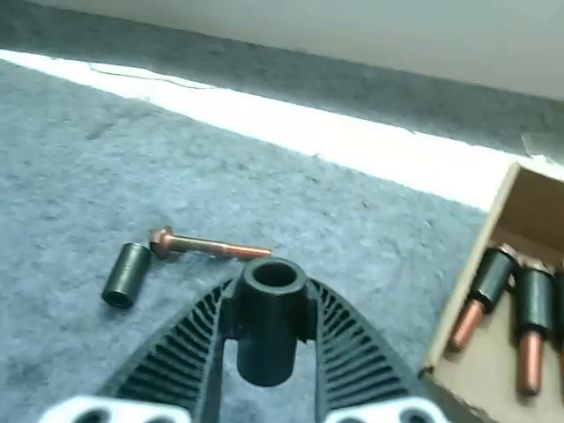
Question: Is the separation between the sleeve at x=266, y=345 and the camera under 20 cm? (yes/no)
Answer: Yes

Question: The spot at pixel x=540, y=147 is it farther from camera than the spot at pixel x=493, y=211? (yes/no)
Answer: Yes

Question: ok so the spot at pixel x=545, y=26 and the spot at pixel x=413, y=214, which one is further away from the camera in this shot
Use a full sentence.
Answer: Out of the spot at pixel x=545, y=26 and the spot at pixel x=413, y=214, the one further from the camera is the spot at pixel x=545, y=26.

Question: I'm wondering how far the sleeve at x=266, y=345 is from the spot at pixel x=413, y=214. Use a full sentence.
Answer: From the spot at pixel x=413, y=214 to the sleeve at x=266, y=345 it is 20.1 cm.

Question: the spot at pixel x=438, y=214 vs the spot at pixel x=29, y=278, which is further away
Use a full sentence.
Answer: Given the spot at pixel x=438, y=214 and the spot at pixel x=29, y=278, the farther one from the lens is the spot at pixel x=438, y=214.

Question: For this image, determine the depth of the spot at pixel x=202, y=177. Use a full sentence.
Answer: The distance from the camera to the spot at pixel x=202, y=177 is 30.9 cm.

